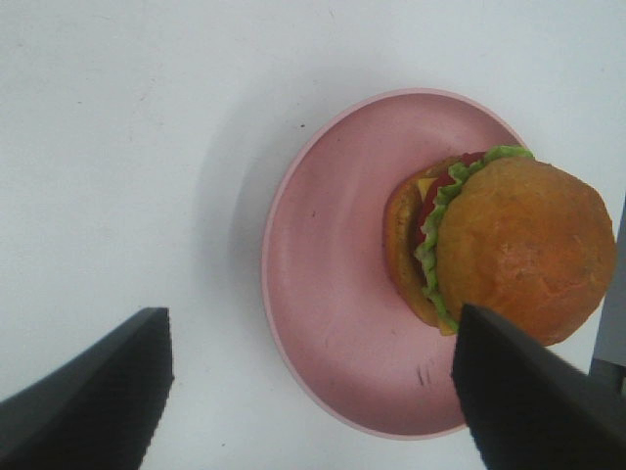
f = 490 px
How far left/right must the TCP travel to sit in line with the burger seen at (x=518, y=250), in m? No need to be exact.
That's 0.10 metres right.
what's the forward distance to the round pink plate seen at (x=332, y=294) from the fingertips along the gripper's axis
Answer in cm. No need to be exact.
16 centimetres in the pointing direction.
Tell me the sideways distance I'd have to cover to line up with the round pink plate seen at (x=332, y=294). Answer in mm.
I'd say 15 millimetres right.
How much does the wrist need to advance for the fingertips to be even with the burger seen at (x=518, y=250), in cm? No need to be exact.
The burger seen at (x=518, y=250) is 11 centimetres ahead.
